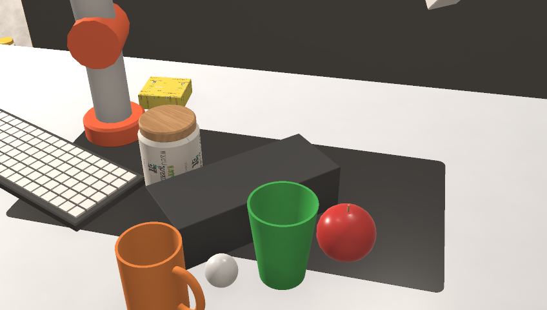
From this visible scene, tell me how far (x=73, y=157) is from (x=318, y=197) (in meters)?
0.384

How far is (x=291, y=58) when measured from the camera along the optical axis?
130.8cm

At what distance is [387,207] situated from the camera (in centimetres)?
81.7

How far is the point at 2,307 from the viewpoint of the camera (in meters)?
0.672

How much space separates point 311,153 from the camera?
807 mm

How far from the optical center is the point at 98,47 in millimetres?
850

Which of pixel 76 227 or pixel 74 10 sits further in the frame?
pixel 74 10

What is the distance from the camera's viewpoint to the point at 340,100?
1.069 metres

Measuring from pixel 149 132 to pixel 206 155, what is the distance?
7.62 inches

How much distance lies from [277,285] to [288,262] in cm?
4.4

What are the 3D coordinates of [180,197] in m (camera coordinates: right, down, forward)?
(-0.116, 0.053, 0.727)

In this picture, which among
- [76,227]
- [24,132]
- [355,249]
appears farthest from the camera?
[24,132]

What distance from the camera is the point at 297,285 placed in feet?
2.290

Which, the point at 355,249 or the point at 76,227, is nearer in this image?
the point at 355,249

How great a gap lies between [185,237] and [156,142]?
13.3 cm

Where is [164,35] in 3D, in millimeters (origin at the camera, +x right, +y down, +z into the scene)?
(-251, -275, 1346)

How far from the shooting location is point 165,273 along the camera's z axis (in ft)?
1.962

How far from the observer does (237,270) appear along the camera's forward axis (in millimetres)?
688

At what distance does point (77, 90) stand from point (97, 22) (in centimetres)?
30.7

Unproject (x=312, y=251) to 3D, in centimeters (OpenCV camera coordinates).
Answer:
(5.0, 12.3, 74.6)

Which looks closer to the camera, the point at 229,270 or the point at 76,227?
the point at 229,270

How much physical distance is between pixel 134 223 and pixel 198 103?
0.332m

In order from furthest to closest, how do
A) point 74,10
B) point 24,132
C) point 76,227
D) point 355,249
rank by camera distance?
point 24,132 → point 74,10 → point 76,227 → point 355,249
